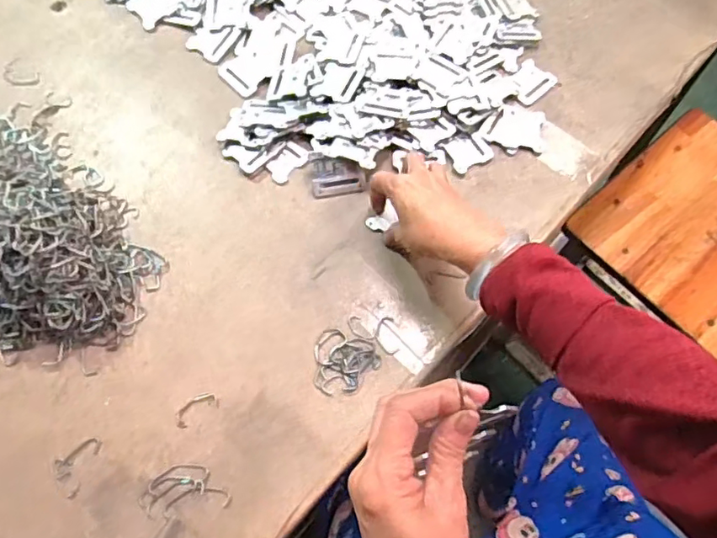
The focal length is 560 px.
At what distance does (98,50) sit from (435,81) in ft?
1.224

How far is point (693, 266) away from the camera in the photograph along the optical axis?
679mm

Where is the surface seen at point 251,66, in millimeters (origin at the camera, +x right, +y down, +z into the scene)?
(-114, -219, 609)

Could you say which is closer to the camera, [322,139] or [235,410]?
[235,410]

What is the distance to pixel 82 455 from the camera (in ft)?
1.513

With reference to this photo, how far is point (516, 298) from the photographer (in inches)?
14.60

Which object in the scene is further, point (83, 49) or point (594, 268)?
point (594, 268)

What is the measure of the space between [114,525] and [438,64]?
50.3 centimetres

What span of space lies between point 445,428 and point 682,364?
14.2 centimetres

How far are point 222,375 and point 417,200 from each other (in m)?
0.220

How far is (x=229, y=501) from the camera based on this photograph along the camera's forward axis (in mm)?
444

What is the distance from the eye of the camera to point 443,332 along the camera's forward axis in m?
0.488

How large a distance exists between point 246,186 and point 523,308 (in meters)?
0.308

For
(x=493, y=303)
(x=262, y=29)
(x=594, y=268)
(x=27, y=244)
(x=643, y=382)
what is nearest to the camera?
(x=643, y=382)

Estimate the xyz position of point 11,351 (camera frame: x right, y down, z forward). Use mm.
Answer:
(-289, 69, 493)

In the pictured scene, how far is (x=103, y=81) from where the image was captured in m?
0.615

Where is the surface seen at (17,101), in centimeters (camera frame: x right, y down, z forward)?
(-35.2, -17.4, 60.4)

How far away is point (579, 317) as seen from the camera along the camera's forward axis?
1.130 feet

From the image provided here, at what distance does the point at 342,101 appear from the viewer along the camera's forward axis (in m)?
0.560

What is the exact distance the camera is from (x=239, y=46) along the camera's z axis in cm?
62.1

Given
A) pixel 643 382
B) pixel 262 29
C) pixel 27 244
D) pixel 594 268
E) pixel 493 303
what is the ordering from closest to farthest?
pixel 643 382
pixel 493 303
pixel 27 244
pixel 262 29
pixel 594 268

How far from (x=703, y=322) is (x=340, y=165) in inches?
18.77

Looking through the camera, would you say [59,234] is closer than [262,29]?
Yes
